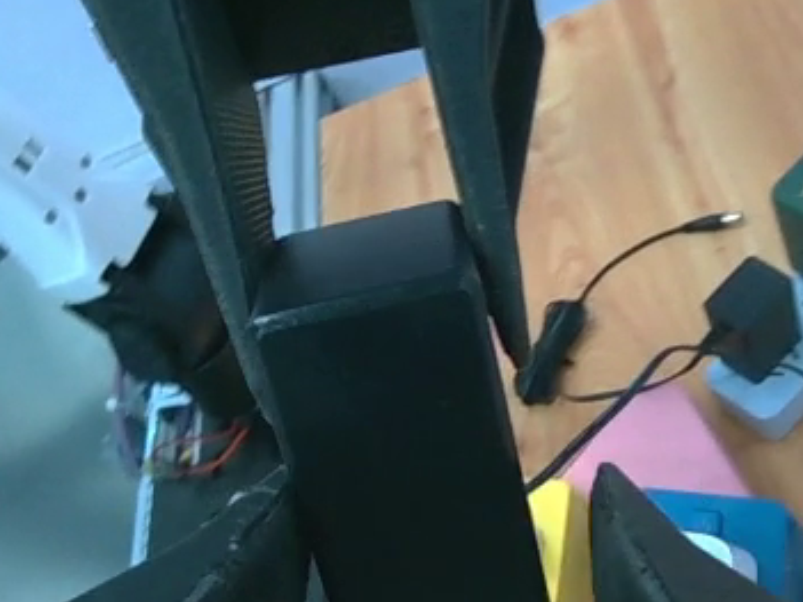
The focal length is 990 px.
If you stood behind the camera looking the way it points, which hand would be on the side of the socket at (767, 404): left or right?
Right.
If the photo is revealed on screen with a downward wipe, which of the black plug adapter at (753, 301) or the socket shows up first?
The black plug adapter.
